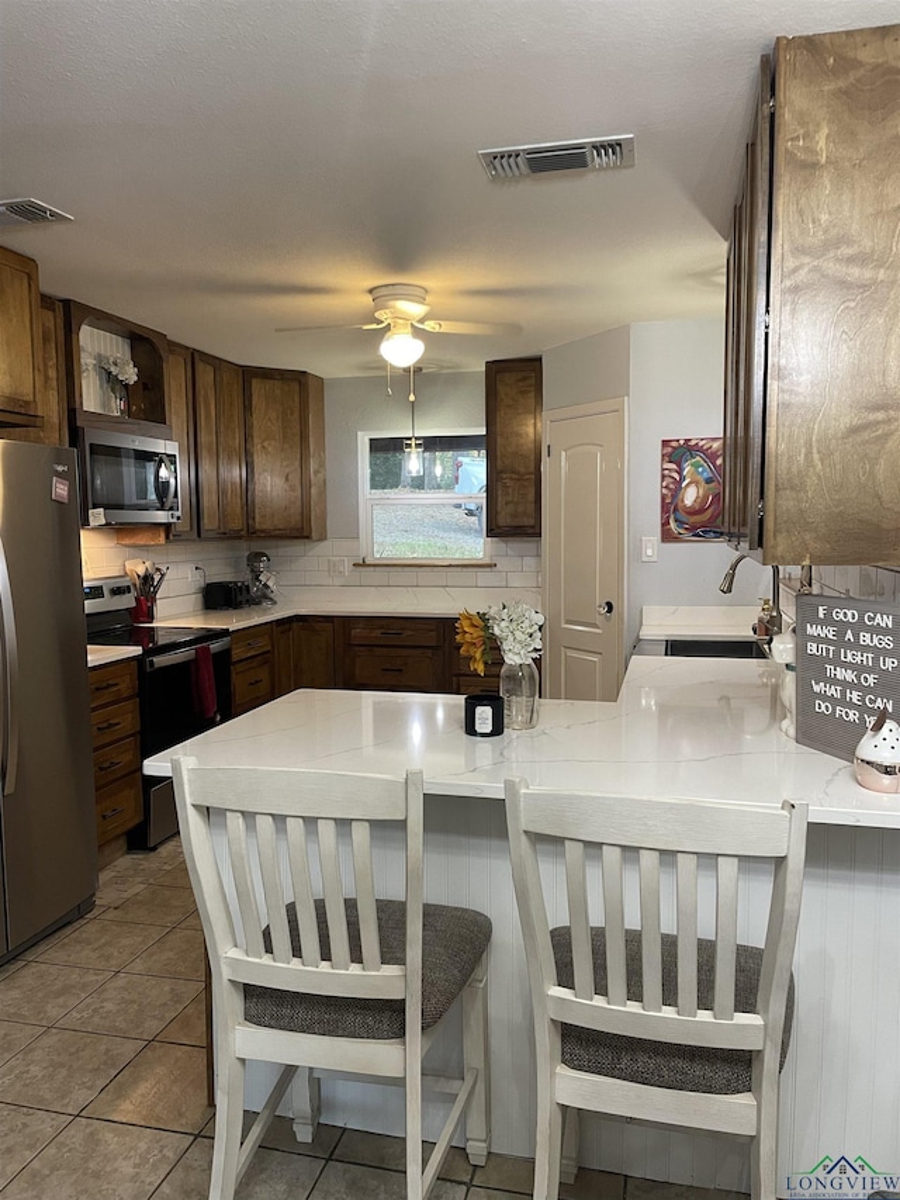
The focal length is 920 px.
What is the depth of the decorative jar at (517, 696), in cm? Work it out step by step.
Edge pixels: (519, 664), (519, 731)
Physical span ≈ 16.1 cm
Span in the image = 731 - 664 = 67 px
Depth = focal length * physical span / span in the image = 920 * 16.1 / 67 = 221.1 cm
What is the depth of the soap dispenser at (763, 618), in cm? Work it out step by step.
Edge pixels: (765, 598), (760, 637)
Physical span ≈ 12.6 cm
Span in the image = sqrt((765 - 760)^2 + (637 - 598)^2) = 39 px
Depth = focal length * physical span / span in the image = 920 * 12.6 / 39 = 297.2 cm
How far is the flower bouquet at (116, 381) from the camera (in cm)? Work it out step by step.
Edge pixels: (100, 353), (127, 415)
Physical span ≈ 32.9 cm
Span in the image = sqrt((127 - 100)^2 + (415 - 353)^2) = 68 px
Depth = focal length * physical span / span in the image = 920 * 32.9 / 68 = 445.1 cm
